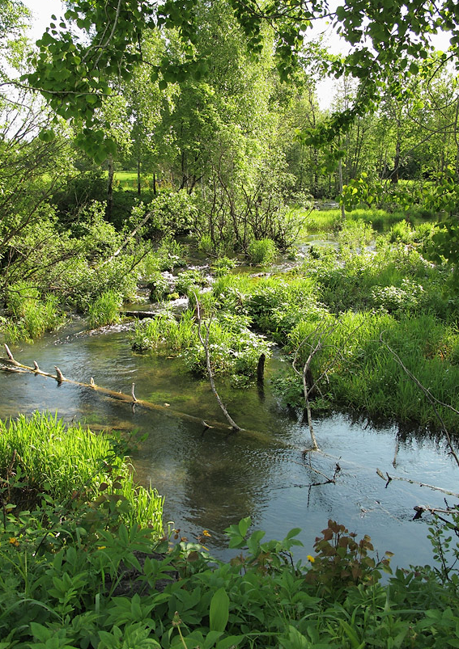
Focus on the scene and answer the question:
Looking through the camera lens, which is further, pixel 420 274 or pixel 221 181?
pixel 221 181

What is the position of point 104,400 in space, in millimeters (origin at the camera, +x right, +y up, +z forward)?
(-1978, -1195, 8232)

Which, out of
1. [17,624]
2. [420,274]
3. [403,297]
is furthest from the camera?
[420,274]

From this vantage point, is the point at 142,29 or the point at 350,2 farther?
the point at 142,29

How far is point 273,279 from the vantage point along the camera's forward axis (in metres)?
14.3

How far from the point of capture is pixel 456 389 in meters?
7.77

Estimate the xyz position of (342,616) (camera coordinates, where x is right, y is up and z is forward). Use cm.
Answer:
(57, -146, 264)

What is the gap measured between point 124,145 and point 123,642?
18.9 m

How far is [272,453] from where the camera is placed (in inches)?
266

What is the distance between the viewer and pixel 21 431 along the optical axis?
5.59m

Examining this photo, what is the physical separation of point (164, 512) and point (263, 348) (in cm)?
431

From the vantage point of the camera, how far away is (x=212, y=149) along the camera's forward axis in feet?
63.8

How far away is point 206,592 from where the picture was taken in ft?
8.87

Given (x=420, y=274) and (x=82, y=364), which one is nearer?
(x=82, y=364)

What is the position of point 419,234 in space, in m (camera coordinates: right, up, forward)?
(7.09, 3.35, 19.02)

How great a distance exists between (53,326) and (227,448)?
6953 mm

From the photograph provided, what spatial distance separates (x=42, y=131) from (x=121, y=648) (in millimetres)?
3003

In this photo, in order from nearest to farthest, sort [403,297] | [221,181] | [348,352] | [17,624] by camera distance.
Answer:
[17,624] < [348,352] < [403,297] < [221,181]

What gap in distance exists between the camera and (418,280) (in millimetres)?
13191

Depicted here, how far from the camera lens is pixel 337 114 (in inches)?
186

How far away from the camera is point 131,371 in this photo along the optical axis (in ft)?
31.8

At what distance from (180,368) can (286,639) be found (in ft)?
25.6

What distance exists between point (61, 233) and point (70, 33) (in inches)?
455
